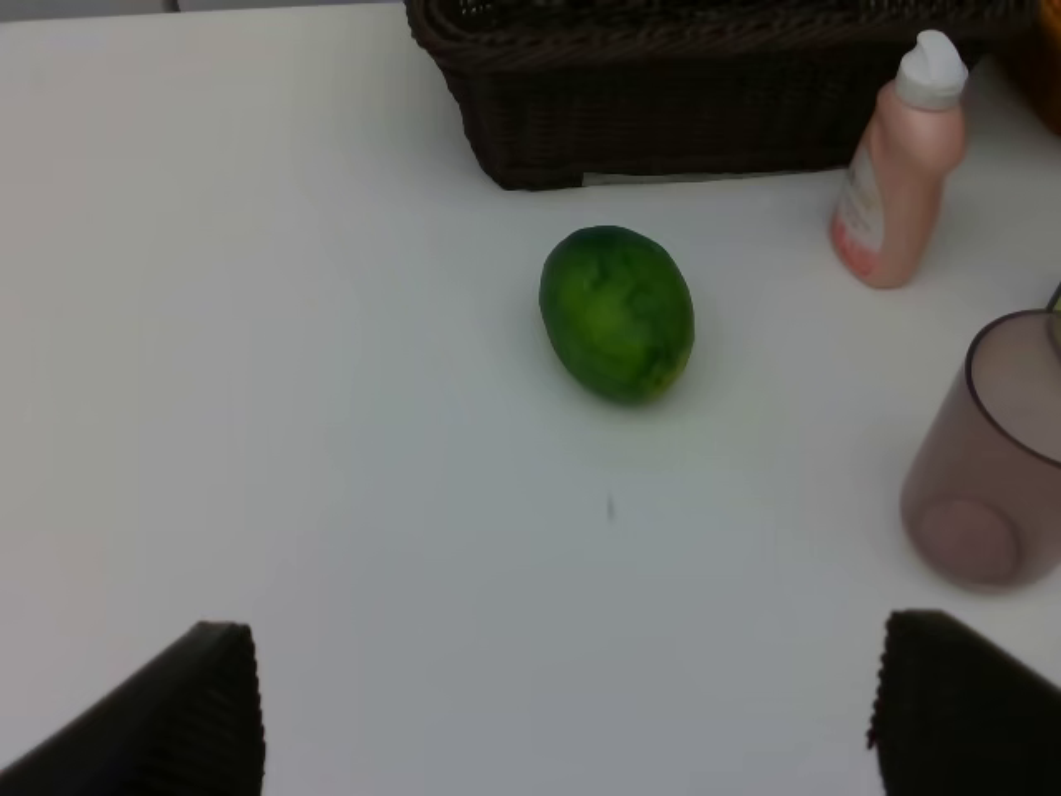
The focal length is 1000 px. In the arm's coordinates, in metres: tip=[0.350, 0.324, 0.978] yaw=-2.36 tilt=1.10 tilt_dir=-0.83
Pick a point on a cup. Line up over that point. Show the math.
Cup: at (992, 455)
Where the gripper would land: below the image
Offset right in the image: about 0.159 m
Offset up in the image: about 0.145 m
Image right, in the arm's axes = (cos(yaw), sin(yaw)) = (cos(-2.36), sin(-2.36)) = (-0.710, -0.704)
Image up, in the arm's axes = (-sin(yaw), cos(yaw)) = (0.704, -0.710)
Move = offset right * image right + offset up * image up = 0.159 * (-0.710, -0.704) + 0.145 * (0.704, -0.710) = (-0.011, -0.215) m
Goal = tip + move = (0.350, 0.324) + (-0.011, -0.215) = (0.339, 0.109) m
Length of the move = sqrt((-0.011)^2 + (-0.215)^2) = 0.215 m
Lined up to begin with (within 0.02 m)? 0.215 >= 0.02, so no
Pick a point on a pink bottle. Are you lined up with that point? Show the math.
Pink bottle: at (899, 176)
Where the gripper would land: below the image
Offset right in the image: about 0.168 m
Offset up in the image: about 0.301 m
Image right, in the arm's axes = (cos(yaw), sin(yaw)) = (cos(-2.36), sin(-2.36)) = (-0.710, -0.704)
Image up, in the arm's axes = (-sin(yaw), cos(yaw)) = (0.704, -0.710)
Move = offset right * image right + offset up * image up = 0.168 * (-0.710, -0.704) + 0.301 * (0.704, -0.710) = (0.093, -0.332) m
Goal = tip + move = (0.350, 0.324) + (0.093, -0.332) = (0.443, -0.008) m
Length of the move = sqrt(0.093^2 + (-0.332)^2) = 0.345 m
Lined up (within 0.02 m)? 0.345 >= 0.02, so no
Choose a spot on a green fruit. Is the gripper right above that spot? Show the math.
Green fruit: at (615, 315)
Where the gripper would land: below the image
Offset right in the image: about 0.046 m
Offset up in the image: about 0.242 m
Image right, in the arm's axes = (cos(yaw), sin(yaw)) = (cos(-2.36), sin(-2.36)) = (-0.710, -0.704)
Image up, in the arm's axes = (-sin(yaw), cos(yaw)) = (0.704, -0.710)
Move = offset right * image right + offset up * image up = 0.046 * (-0.710, -0.704) + 0.242 * (0.704, -0.710) = (0.138, -0.204) m
Goal = tip + move = (0.350, 0.324) + (0.138, -0.204) = (0.488, 0.120) m
Length of the move = sqrt(0.138^2 + (-0.204)^2) = 0.246 m
Lined up (within 0.02 m)? 0.246 >= 0.02, so no
